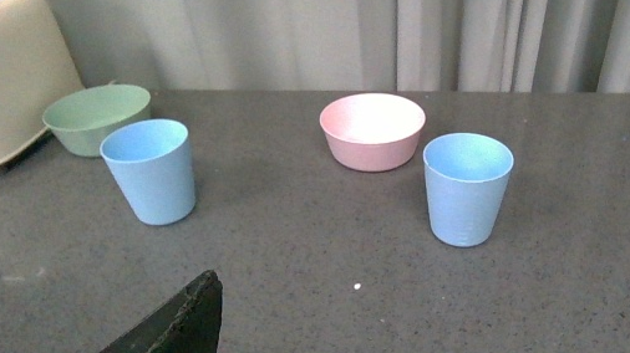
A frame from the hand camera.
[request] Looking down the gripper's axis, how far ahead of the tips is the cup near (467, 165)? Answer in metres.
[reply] Around 0.329 m.
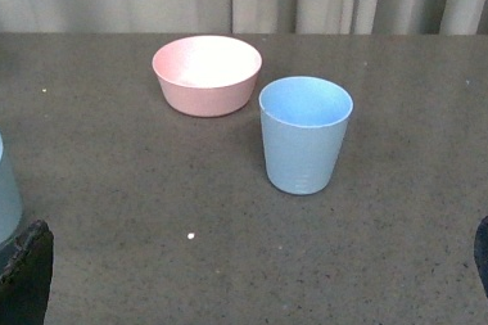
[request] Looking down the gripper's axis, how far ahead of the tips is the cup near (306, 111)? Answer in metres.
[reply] Around 0.328 m.
